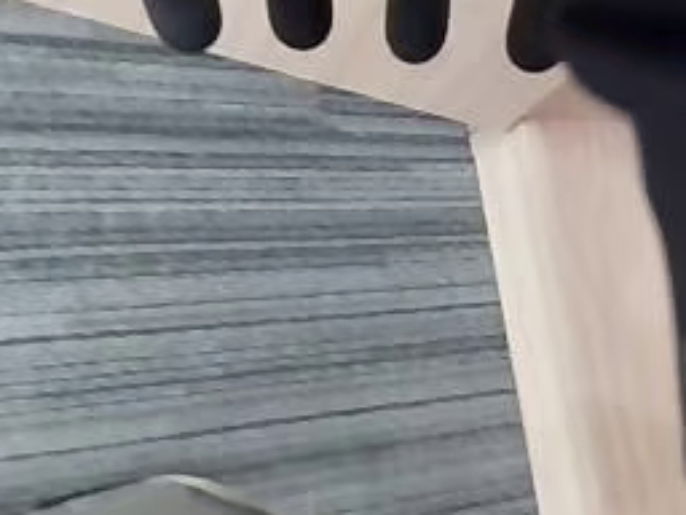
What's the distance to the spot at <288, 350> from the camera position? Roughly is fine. Its depth is about 51 cm.
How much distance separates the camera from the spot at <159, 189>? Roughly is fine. The camera is 51 cm from the spot at <159, 189>.
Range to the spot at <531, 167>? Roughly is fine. It's 54 cm away.
